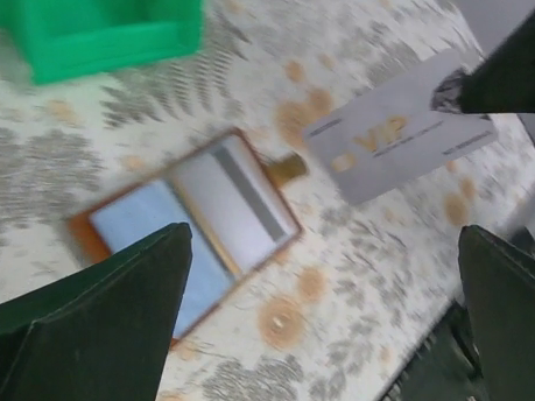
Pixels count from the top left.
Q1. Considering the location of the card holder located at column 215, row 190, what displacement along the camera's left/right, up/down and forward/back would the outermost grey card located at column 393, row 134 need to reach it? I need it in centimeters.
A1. left: 11.7, then down: 3.3, then forward: 12.9

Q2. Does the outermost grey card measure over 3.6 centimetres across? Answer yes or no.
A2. yes

